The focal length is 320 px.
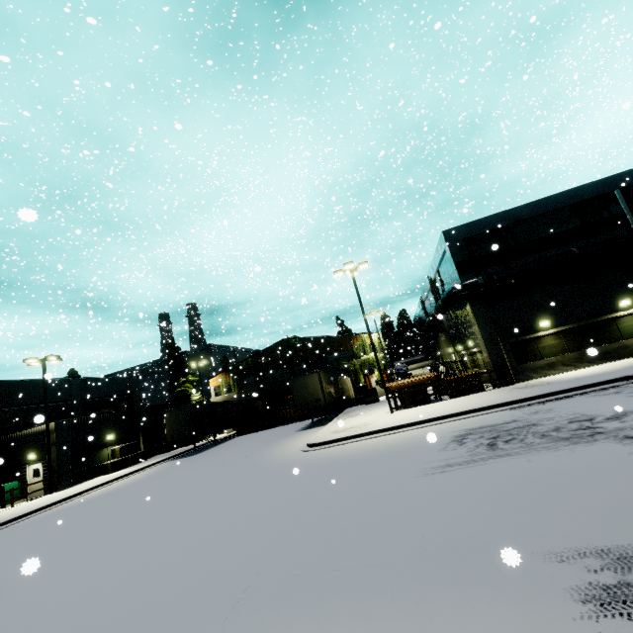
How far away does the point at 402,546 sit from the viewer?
17.6 feet

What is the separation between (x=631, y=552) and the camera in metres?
3.95

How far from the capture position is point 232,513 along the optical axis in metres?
9.25

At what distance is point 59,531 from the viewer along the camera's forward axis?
12359 millimetres

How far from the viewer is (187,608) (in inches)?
203

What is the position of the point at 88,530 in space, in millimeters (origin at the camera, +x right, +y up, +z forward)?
(-8227, -7728, 11422)

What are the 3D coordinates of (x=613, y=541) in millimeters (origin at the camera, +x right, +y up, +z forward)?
(3954, -2994, 4211)

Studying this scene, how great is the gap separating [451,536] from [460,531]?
202 millimetres

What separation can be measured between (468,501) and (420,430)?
791 centimetres

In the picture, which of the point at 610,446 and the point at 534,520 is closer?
the point at 534,520

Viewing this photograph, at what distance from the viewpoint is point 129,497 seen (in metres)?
15.8

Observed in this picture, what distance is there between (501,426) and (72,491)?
26327mm

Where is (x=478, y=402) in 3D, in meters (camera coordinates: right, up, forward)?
(8.17, -4.32, 15.98)

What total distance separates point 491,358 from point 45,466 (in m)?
32.8

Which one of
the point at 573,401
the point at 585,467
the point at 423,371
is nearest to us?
the point at 585,467

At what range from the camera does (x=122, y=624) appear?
516cm

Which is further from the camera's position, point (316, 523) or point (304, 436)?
point (304, 436)

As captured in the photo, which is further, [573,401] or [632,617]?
[573,401]

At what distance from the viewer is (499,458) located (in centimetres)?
829

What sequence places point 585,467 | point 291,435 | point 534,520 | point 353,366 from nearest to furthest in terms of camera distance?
point 534,520 < point 585,467 < point 291,435 < point 353,366

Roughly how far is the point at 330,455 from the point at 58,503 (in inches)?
683

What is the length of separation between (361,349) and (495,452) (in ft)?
101

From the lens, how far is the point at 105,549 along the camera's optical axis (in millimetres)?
8977
